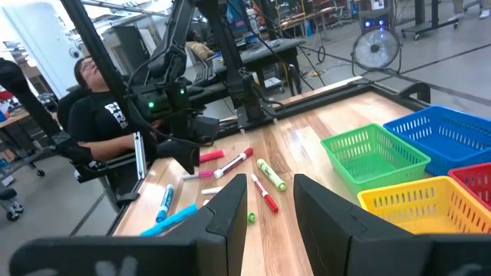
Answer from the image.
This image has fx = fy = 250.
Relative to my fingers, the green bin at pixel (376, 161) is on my right.
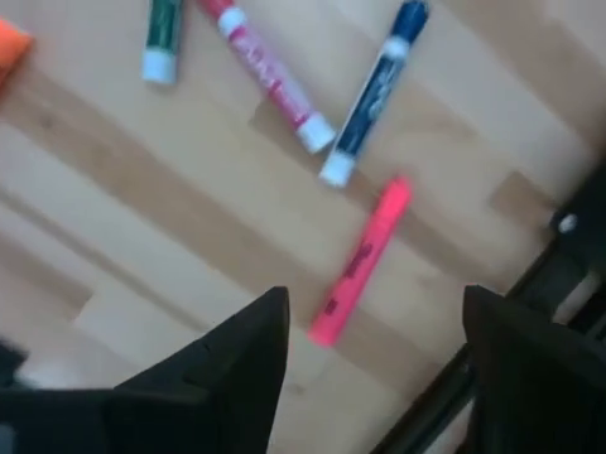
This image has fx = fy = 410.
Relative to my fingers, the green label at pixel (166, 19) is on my left.
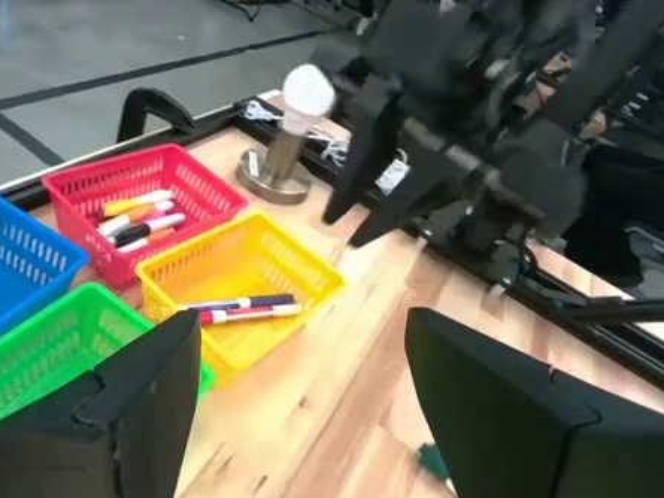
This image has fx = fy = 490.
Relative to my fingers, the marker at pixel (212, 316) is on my left.
